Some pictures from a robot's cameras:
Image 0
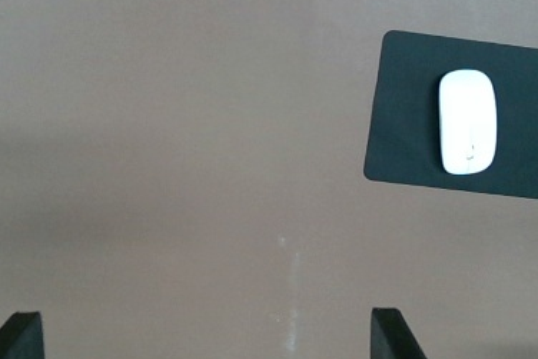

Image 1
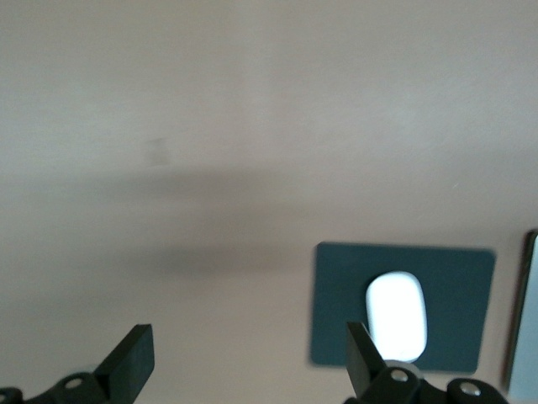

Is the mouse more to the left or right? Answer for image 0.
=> right
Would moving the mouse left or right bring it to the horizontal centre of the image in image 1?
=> left
